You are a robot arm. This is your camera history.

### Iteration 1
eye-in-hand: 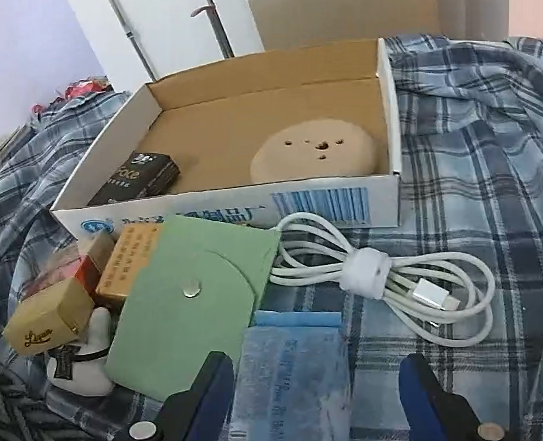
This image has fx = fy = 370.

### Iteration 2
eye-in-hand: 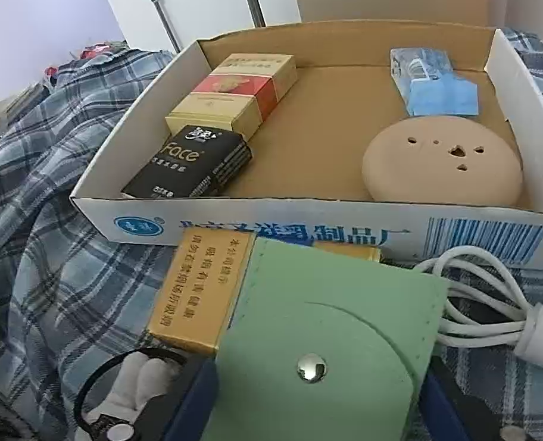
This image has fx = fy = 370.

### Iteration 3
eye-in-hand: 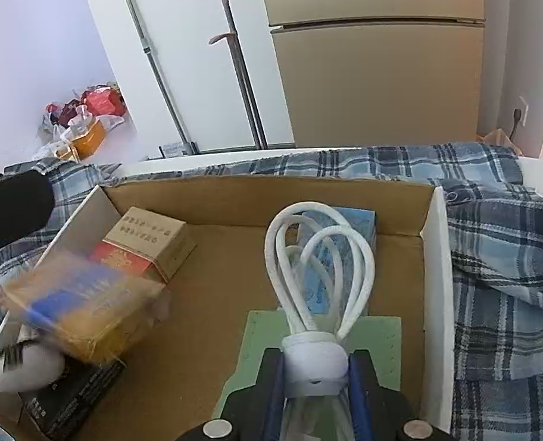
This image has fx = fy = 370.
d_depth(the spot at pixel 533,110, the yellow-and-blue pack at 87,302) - 76.8 cm
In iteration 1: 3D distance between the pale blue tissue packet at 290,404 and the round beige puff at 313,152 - 15.7 cm
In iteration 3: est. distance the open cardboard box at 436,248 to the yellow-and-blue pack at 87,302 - 17.1 cm
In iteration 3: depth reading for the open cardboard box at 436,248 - 16.3 cm
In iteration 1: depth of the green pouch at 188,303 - 16.4 cm
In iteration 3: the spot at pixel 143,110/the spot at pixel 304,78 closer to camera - the spot at pixel 304,78
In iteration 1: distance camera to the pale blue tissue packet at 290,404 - 12.1 cm
